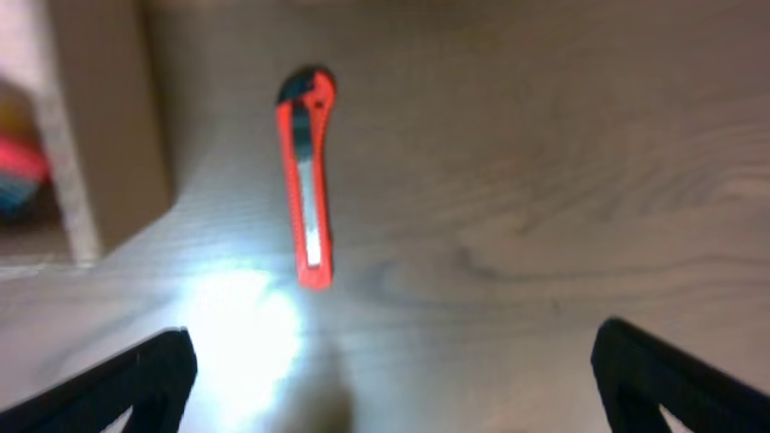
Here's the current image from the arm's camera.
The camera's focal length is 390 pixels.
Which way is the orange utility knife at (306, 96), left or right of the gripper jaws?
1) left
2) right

1

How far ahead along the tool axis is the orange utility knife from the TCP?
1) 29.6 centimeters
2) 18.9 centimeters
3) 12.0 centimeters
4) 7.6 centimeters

2

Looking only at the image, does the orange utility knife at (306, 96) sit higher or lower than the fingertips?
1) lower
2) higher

2

